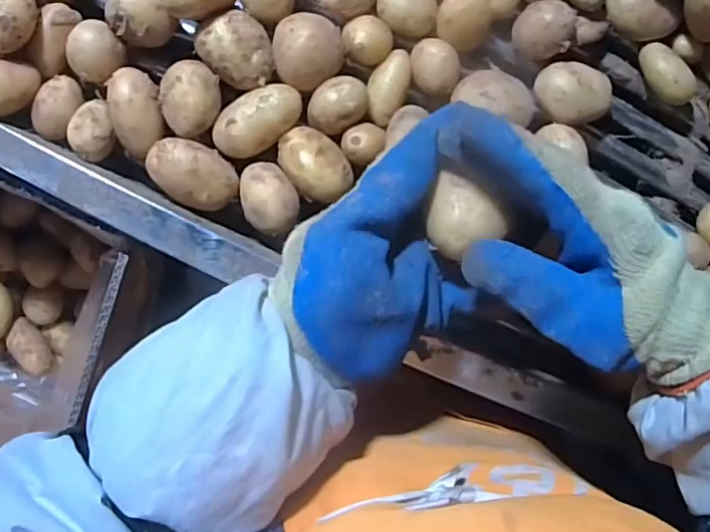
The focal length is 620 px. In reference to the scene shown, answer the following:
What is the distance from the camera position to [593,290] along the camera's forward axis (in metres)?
0.271

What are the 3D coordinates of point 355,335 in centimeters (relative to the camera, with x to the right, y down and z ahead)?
(0.0, 3.3, 29.5)

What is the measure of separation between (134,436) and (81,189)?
0.556 feet

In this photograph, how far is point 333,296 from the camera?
0.283 metres

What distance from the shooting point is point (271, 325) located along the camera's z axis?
11.06 inches

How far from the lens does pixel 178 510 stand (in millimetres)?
268

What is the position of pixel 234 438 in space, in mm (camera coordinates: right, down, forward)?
(-53, 79, 268)

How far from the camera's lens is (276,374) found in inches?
10.67

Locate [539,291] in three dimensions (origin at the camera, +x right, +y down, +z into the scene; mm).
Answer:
(85, 13, 276)

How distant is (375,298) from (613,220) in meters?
0.116

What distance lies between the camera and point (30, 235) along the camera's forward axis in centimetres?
58.5

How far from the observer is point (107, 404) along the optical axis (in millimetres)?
283

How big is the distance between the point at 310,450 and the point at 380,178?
137 mm

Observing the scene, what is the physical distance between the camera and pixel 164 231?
0.364 m

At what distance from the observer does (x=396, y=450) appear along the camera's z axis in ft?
1.181
